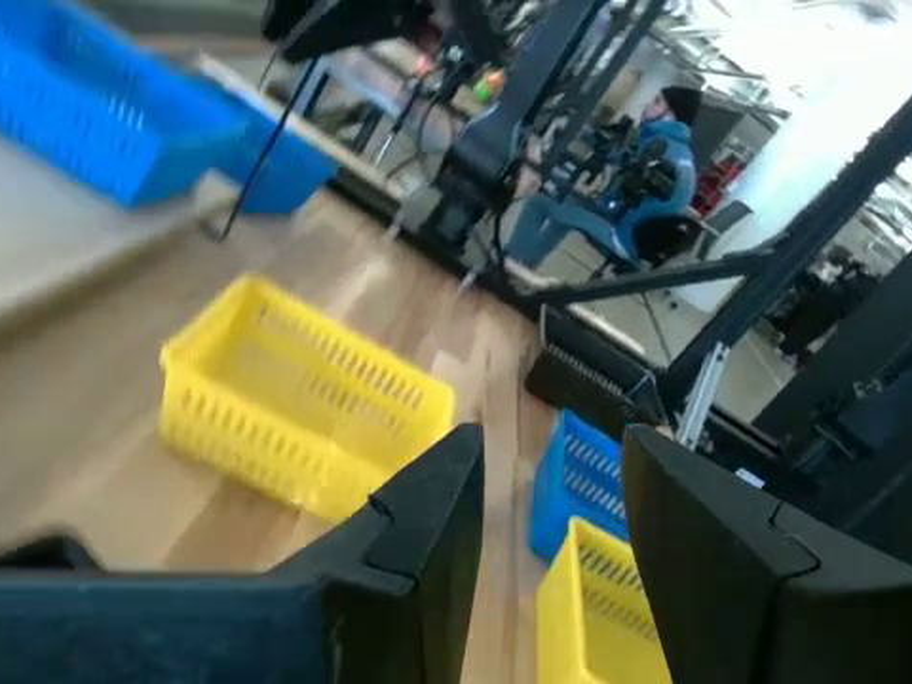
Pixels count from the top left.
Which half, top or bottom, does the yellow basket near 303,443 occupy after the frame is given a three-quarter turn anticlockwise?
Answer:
Top
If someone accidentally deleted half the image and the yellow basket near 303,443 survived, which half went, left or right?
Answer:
Right
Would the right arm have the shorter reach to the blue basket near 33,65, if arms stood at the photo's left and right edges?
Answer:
No
